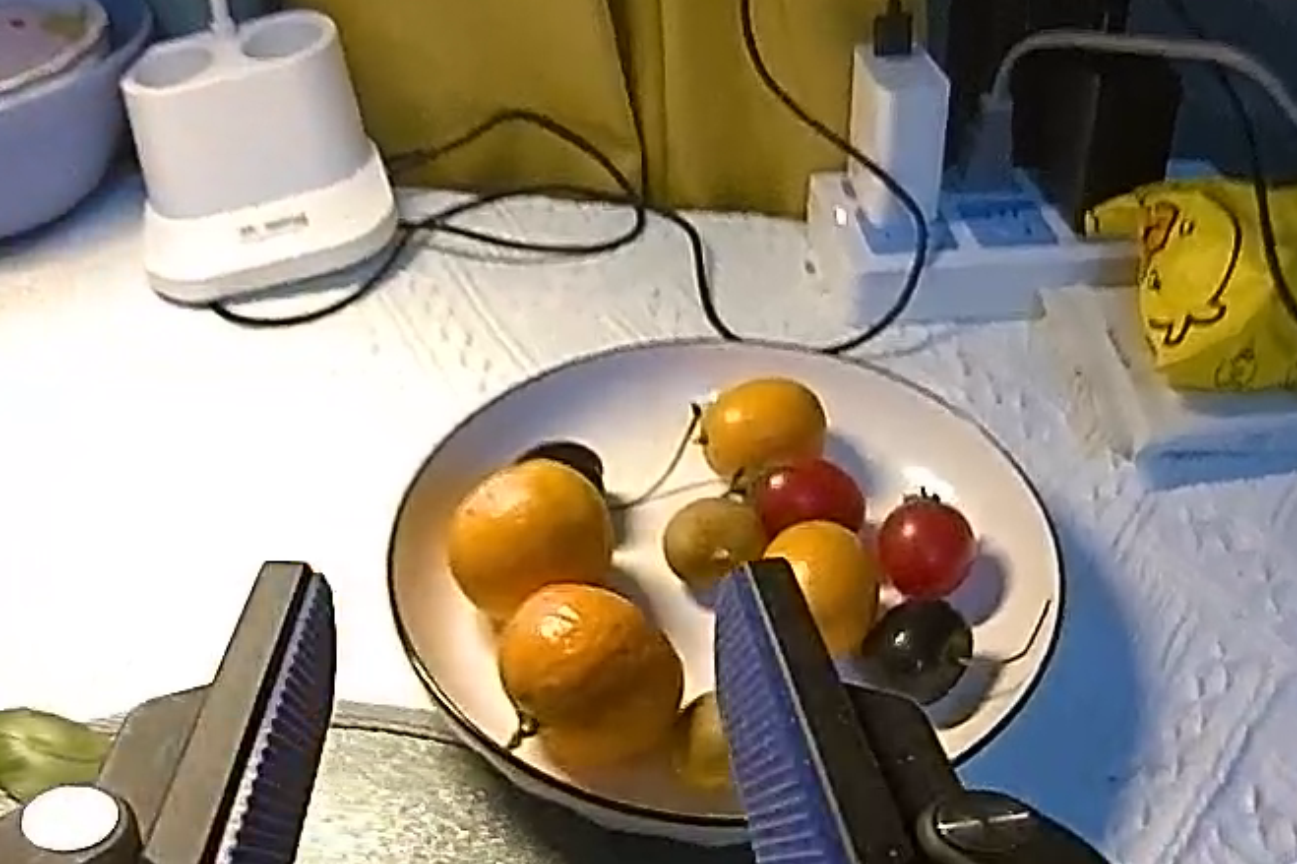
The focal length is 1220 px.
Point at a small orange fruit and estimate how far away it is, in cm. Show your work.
Pixel: (534, 528)
Endpoints: (448, 566), (605, 502)
Apparent size = √((605 - 448)² + (566 - 502)²) = 170 px
Physical size ≈ 4.2 cm
Depth = focal length · physical size / apparent size = 1220 · 4.2 / 170 = 30.1 cm
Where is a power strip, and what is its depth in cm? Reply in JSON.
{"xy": [1004, 243], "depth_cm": 42.5}
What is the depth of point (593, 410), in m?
0.37
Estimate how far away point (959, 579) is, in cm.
30.0
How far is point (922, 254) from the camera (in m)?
0.42
